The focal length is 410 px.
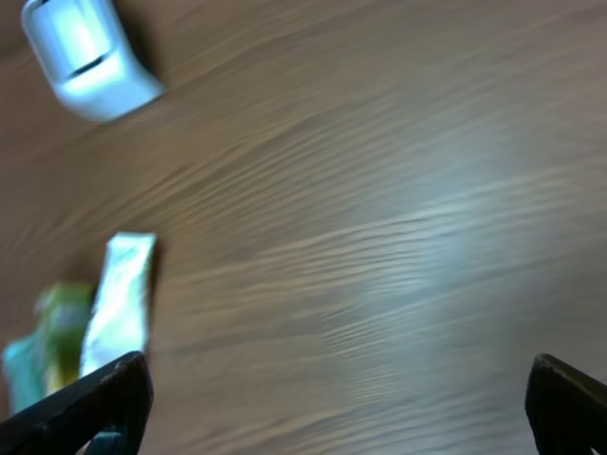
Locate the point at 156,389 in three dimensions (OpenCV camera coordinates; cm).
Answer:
(-16.2, 18.0, 46.6)

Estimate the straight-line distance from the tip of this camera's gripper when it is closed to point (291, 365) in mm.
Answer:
328

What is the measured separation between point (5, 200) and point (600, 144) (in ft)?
2.31

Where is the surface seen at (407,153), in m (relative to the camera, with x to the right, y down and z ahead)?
(0.098, -0.069, 0.377)

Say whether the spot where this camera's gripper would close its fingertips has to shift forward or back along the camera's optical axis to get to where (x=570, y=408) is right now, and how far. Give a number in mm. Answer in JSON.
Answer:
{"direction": "back", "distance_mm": 21}

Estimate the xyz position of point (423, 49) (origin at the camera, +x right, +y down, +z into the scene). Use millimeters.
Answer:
(114, -169, 379)

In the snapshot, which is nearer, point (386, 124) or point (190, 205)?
point (386, 124)

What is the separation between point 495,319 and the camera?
0.34m

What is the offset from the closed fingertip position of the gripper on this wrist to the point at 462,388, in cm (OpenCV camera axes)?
(12.9, 10.4, 24.7)

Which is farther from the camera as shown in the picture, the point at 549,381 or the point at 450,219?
the point at 450,219

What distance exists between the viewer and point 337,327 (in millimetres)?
390

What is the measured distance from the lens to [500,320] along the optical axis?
0.33m

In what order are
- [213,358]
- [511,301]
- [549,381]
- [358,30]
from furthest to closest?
[213,358]
[358,30]
[511,301]
[549,381]

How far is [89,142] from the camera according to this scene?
1.764 ft

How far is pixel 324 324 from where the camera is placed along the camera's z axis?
39.6cm

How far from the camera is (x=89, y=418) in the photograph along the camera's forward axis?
76 millimetres

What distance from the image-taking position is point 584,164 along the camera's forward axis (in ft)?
1.04

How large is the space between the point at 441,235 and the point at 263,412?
9.73 inches

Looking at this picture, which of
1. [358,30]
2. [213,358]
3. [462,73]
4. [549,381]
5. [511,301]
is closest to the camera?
[549,381]

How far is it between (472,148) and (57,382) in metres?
0.47

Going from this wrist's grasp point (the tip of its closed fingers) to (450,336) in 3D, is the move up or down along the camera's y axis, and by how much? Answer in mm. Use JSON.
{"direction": "down", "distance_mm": 61}

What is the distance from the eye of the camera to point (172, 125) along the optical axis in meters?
0.49

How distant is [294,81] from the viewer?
0.43 m

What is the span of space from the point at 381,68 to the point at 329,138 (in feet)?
0.28

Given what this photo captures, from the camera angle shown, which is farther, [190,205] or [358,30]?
[190,205]

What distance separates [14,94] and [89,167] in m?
0.19

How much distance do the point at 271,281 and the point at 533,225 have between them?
0.25 m
